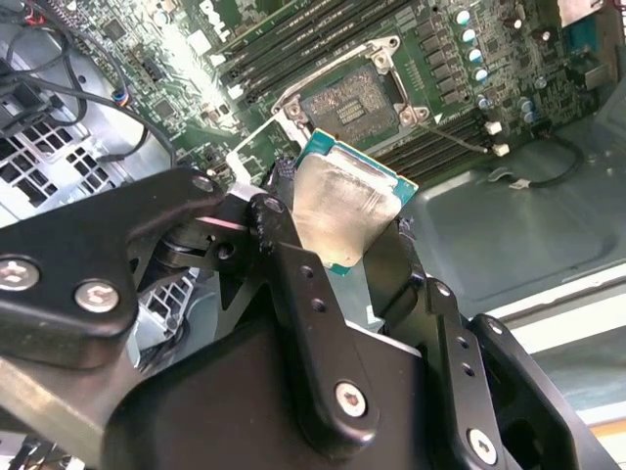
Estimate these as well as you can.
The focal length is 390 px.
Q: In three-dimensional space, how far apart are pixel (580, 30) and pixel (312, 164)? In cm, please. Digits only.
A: 23.5
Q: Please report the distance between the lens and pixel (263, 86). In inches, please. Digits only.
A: 11.0
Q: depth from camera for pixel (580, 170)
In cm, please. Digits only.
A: 25.5
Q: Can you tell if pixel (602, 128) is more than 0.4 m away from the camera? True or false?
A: False.
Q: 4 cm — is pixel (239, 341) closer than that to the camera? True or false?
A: False.
